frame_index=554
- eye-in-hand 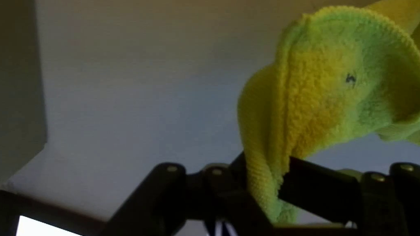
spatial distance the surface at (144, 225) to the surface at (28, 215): 432 mm.
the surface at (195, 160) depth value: 317 mm.
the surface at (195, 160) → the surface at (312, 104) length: 193 mm.
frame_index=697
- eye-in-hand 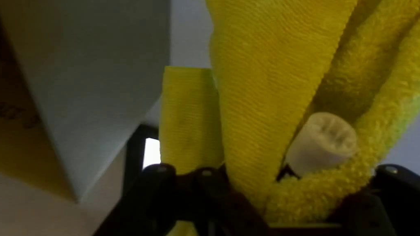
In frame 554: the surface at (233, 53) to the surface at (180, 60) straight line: 47 mm.
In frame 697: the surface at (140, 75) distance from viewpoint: 386 mm.
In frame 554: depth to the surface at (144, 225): 93 mm.
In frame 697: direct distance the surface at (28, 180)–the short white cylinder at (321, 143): 365 mm.
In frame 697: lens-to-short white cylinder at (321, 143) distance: 114 mm.
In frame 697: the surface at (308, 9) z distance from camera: 125 mm.
